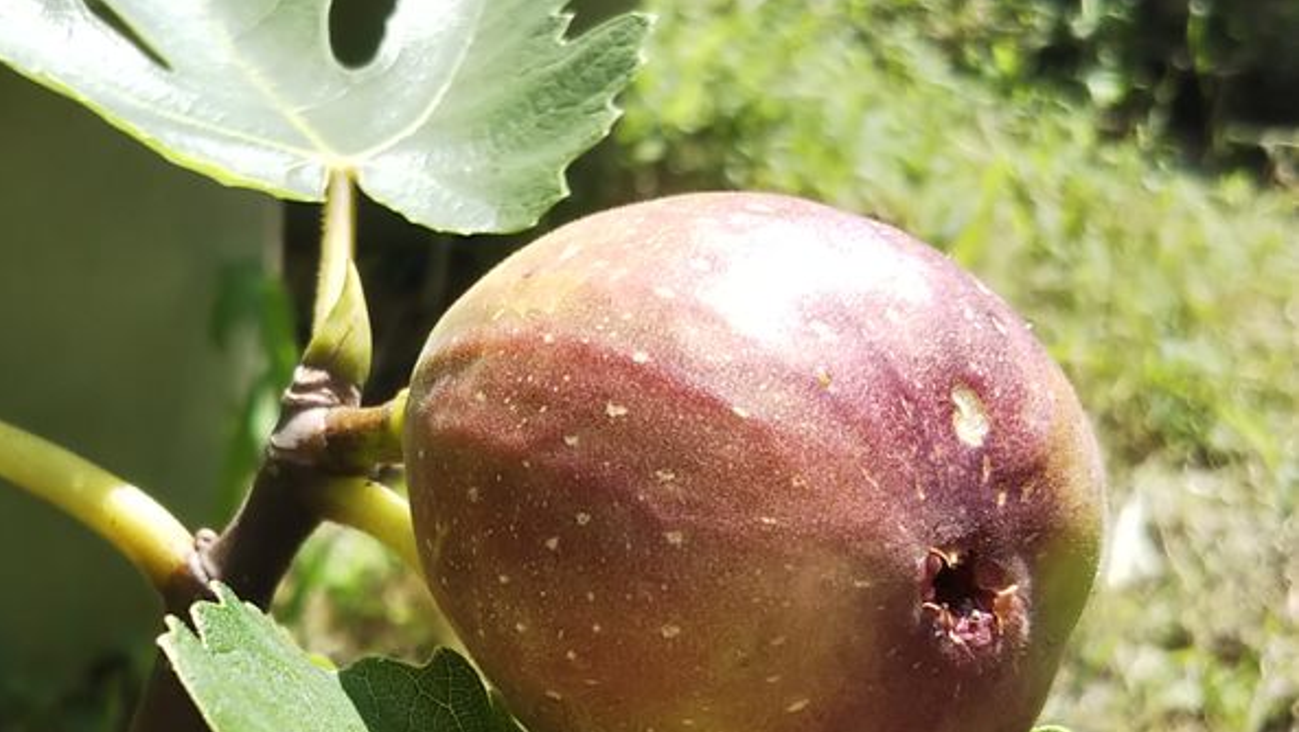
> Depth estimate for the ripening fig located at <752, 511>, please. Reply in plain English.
The depth of the ripening fig located at <752, 511> is 22 centimetres.
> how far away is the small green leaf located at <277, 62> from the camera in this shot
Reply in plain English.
The z-distance from the camera to the small green leaf located at <277, 62> is 30 centimetres.
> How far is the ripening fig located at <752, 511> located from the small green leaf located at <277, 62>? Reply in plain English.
Measured point to point, the ripening fig located at <752, 511> and the small green leaf located at <277, 62> are 10 centimetres apart.
